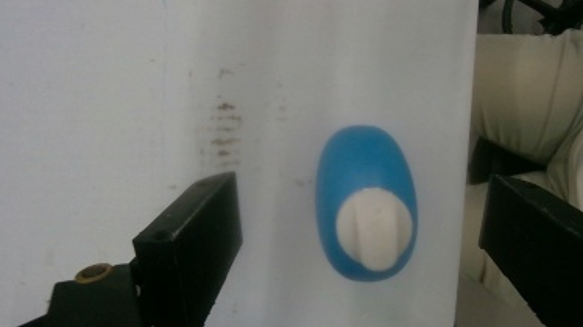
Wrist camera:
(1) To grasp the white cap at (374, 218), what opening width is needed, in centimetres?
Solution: I'd put it at 3.1 cm.
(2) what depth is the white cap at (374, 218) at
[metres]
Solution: It's roughly 0.138 m from the lens.
